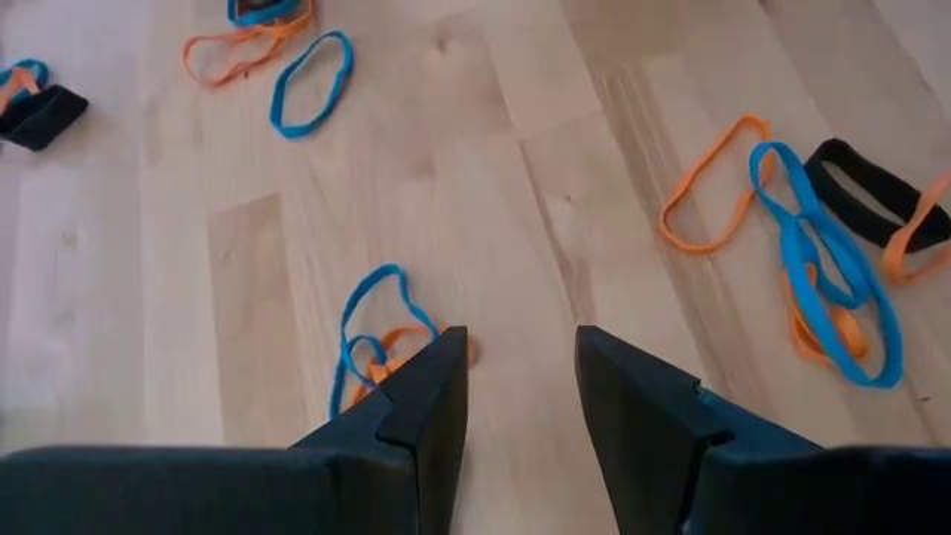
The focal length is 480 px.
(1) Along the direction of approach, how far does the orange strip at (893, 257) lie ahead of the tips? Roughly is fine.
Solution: Around 3 inches to go.
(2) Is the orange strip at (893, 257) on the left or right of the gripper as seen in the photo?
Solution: Looks like right.
